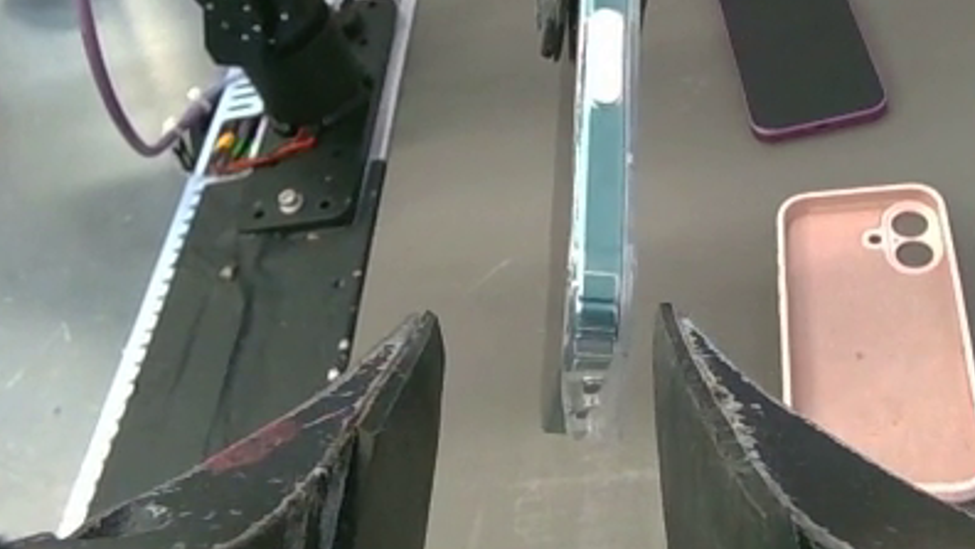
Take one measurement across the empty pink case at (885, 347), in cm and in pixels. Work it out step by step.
Actual size ≈ 7.9 cm
Endpoints: (781, 366), (968, 332)
Size in pixels = √((968 - 781)² + (366 - 332)²) = 190 px
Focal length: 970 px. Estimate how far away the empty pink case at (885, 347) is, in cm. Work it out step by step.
Depth = focal length · actual size / size in pixels = 970 · 7.9 / 190 = 40.3 cm
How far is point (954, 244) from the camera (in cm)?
43.3
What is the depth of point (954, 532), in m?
0.07
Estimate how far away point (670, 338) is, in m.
0.13
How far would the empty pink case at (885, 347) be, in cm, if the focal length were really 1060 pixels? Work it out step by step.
Depth = focal length · actual size / size in pixels = 1060 · 7.9 / 190 = 44.1 cm
